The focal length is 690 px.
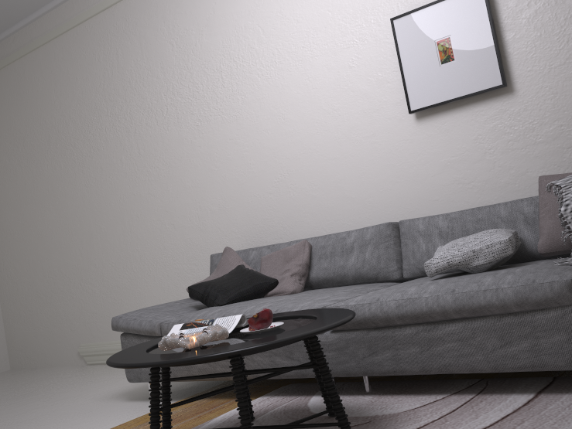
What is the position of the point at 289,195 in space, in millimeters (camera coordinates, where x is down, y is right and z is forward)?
(-131, 25, 4623)

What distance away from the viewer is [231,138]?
16.1 ft

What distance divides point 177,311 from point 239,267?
1.51 feet

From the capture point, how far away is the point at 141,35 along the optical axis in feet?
17.6

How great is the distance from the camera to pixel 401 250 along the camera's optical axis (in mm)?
3807

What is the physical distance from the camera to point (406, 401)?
9.32ft

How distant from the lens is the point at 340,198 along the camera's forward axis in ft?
14.4

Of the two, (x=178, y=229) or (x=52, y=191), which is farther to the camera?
(x=52, y=191)

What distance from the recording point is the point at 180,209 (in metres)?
5.26

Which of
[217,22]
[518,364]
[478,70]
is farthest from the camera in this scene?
[217,22]

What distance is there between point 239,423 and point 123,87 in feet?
11.2

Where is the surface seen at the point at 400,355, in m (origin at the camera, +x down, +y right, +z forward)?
(0.59, 0.48, 2.90)

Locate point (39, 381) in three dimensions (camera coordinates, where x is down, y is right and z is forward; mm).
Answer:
(1373, -2029, 5643)

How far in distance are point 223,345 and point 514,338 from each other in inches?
43.4

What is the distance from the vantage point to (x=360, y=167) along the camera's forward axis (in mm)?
4277

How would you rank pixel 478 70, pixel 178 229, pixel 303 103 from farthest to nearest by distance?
pixel 178 229, pixel 303 103, pixel 478 70

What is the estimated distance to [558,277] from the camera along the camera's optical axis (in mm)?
2537

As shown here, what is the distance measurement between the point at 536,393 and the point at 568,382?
17 cm

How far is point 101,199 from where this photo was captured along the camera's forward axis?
5831mm

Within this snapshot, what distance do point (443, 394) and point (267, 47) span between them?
8.89 feet

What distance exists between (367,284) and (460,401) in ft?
3.82

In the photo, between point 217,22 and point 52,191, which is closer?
point 217,22

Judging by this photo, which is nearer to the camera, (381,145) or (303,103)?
(381,145)
